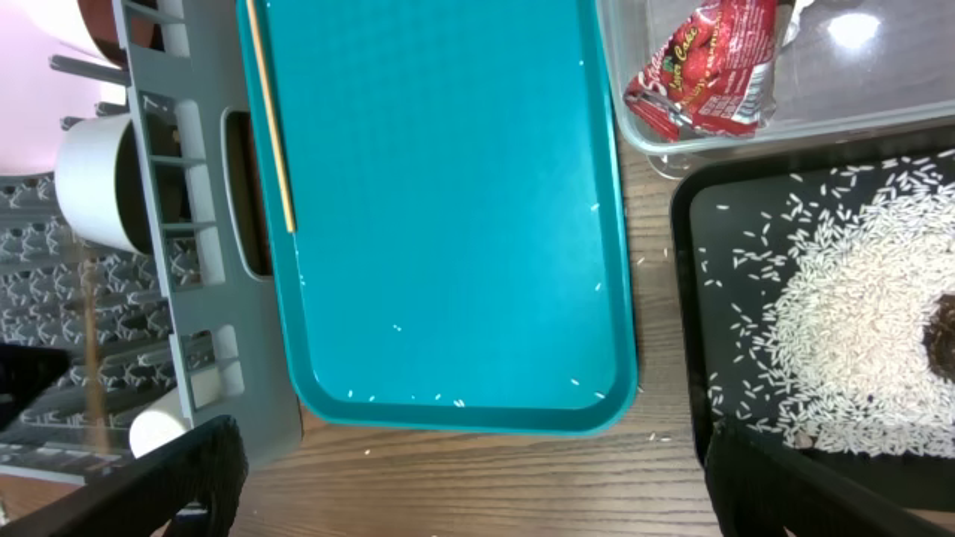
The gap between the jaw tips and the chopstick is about 379 millimeters.
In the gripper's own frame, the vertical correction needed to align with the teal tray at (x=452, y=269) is 86 millimeters down.
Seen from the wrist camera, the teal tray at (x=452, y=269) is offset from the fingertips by 18 millimeters left.
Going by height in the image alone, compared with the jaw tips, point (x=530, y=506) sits lower.
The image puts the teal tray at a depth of 373 millimeters.
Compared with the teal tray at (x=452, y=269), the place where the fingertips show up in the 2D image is lower.
